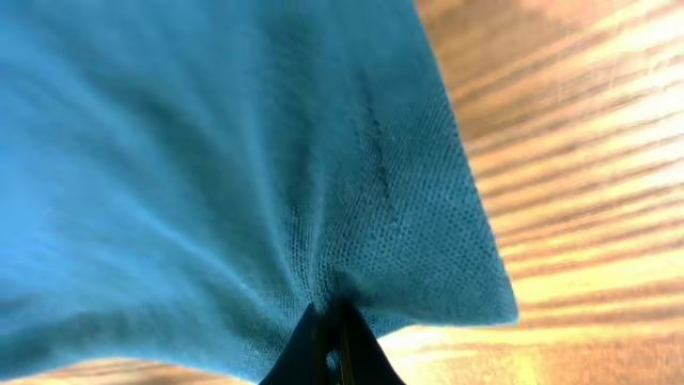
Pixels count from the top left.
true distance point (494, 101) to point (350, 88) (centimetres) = 4.3
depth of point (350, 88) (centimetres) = 10.4
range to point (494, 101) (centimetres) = 10.2
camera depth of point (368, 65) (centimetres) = 9.9
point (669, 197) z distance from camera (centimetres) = 10.3
